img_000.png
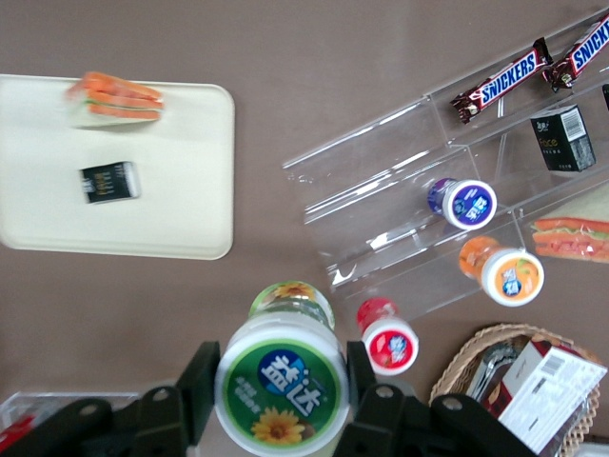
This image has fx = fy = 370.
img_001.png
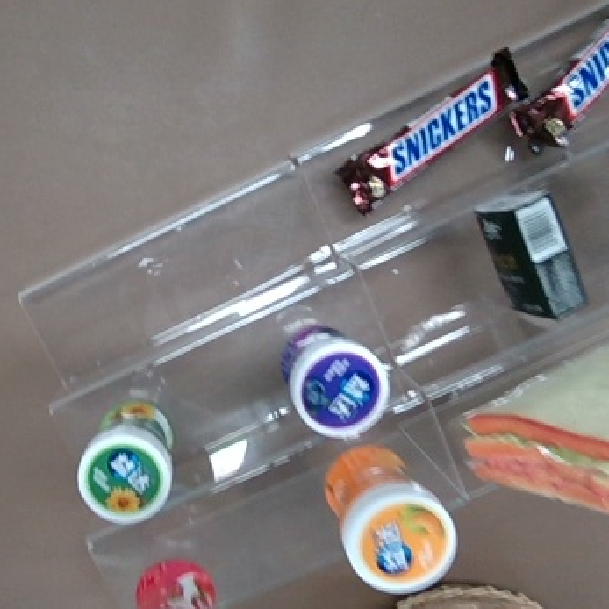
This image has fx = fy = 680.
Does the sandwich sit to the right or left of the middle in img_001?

right

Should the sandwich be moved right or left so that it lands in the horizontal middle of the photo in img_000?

right

